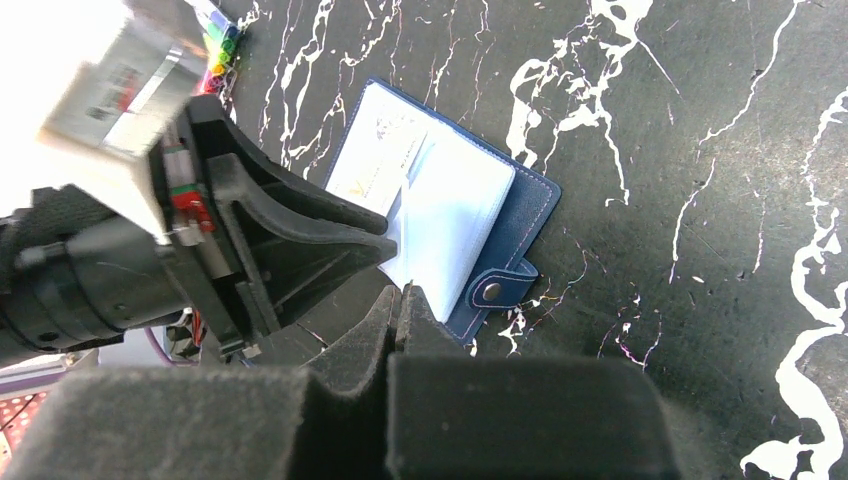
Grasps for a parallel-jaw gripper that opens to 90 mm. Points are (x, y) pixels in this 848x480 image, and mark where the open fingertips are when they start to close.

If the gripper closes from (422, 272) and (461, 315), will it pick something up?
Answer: No

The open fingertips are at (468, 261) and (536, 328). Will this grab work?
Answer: Yes

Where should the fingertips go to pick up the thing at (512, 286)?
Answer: [[483, 263], [531, 310]]

